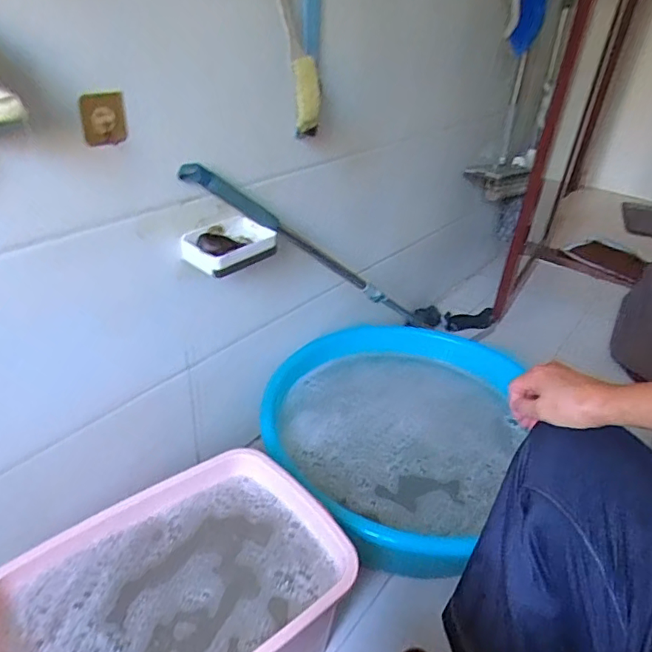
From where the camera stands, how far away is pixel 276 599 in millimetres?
679

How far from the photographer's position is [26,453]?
2.615 ft

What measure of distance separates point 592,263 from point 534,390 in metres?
1.821

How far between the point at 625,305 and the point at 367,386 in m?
1.203

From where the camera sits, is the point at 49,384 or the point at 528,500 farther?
the point at 49,384

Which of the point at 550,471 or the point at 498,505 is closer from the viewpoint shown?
the point at 550,471

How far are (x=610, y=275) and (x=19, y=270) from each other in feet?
6.868

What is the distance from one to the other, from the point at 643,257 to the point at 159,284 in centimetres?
226.0

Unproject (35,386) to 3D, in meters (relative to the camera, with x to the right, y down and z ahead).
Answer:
(-0.443, 0.092, 0.779)

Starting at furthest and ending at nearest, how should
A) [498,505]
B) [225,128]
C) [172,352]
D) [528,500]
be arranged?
[225,128]
[172,352]
[498,505]
[528,500]

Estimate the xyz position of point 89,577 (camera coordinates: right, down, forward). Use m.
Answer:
(-0.315, 0.336, 0.681)

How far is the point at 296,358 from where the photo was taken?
1155mm

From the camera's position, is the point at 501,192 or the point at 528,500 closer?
the point at 528,500

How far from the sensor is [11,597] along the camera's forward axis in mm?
645

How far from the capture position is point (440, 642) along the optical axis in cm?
78.4

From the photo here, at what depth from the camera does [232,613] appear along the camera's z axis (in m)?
0.660

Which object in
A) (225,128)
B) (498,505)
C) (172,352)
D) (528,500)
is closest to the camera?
(528,500)

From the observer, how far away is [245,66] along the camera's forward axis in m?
0.796

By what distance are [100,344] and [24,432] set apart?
0.572ft

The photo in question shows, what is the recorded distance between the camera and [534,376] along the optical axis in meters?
0.574

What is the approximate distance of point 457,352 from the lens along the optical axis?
122.2 centimetres

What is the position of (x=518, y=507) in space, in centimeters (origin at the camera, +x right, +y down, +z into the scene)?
(21.0, 19.8, 55.8)

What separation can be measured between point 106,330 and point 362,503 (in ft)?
1.680
